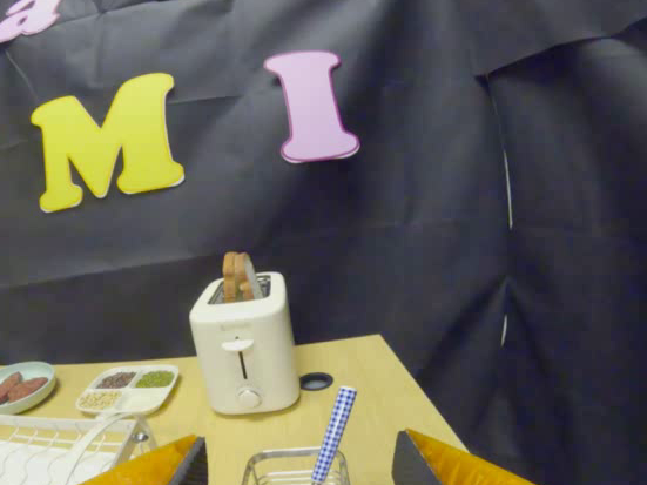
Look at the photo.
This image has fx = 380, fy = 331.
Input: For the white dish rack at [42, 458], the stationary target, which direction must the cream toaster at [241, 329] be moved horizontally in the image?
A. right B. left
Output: B
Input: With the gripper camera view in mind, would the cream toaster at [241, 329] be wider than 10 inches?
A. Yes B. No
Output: B
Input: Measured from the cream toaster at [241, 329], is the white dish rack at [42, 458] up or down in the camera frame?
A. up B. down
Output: B
